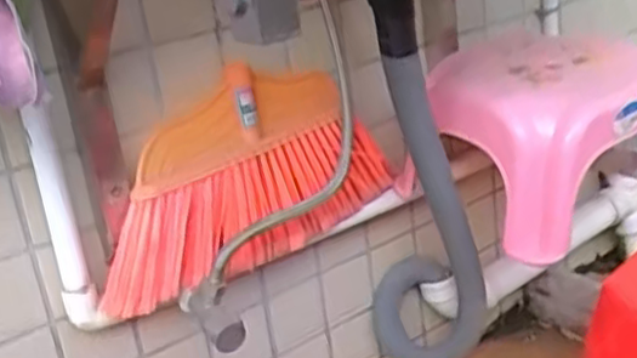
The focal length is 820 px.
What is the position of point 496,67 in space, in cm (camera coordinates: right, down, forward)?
(18.8, -11.8, 86.2)

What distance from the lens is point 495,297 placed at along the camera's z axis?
1.113 m

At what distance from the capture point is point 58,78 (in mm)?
748

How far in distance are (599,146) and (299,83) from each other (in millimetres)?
321

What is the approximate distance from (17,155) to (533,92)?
0.501 meters

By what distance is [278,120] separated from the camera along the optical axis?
0.953 metres

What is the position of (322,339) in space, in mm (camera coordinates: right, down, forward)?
(5, 198, 1016)

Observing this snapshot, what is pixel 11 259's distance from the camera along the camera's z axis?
2.476 ft

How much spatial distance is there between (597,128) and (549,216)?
10.0cm

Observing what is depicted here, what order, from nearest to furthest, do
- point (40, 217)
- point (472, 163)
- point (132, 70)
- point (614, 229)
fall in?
1. point (40, 217)
2. point (132, 70)
3. point (472, 163)
4. point (614, 229)

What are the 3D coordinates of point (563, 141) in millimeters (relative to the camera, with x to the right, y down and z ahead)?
(239, -37, 797)

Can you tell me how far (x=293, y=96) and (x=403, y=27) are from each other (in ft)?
0.626

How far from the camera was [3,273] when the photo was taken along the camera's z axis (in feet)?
2.480

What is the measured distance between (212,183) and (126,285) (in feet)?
0.414

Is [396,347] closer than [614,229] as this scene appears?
Yes

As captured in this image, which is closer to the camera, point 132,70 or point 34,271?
point 34,271

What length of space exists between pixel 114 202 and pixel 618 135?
50.1 centimetres

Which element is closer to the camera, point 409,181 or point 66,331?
point 66,331

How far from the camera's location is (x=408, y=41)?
0.801 meters

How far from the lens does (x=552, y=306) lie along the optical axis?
1.205 m

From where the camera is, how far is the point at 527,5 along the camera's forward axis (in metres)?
1.082

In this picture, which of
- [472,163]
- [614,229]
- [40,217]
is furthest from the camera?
[614,229]

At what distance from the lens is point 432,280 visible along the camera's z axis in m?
1.048
